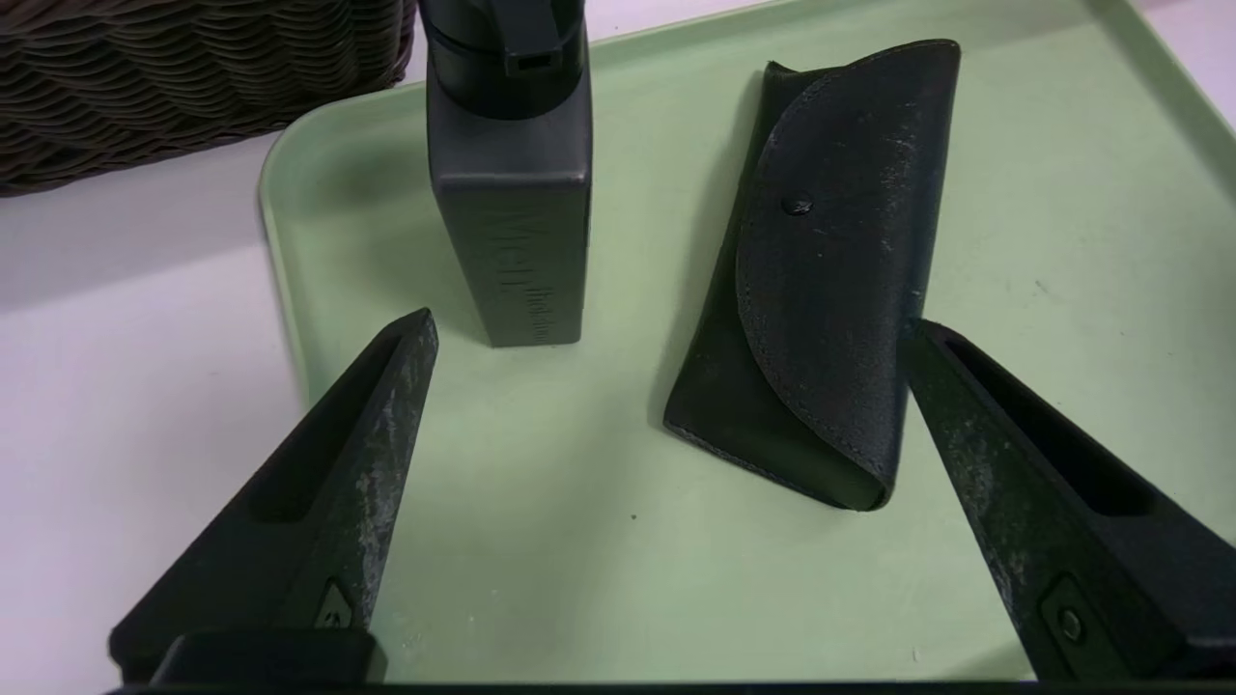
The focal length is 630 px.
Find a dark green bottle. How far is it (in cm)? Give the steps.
Location: (510, 193)
Endpoints: (429, 175), (592, 168)
Apparent size = √((592 - 429)² + (175 - 168)²) = 163 px
True size ≈ 3.3 cm
Distance from the camera = focal length · true size / apparent size = 630 · 3.3 / 163 = 12.8 cm
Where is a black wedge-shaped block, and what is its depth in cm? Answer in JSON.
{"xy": [821, 289], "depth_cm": 19.4}
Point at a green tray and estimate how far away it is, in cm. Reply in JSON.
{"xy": [598, 580], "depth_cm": 19.7}
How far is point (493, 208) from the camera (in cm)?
13.3
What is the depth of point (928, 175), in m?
0.208
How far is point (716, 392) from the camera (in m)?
0.197
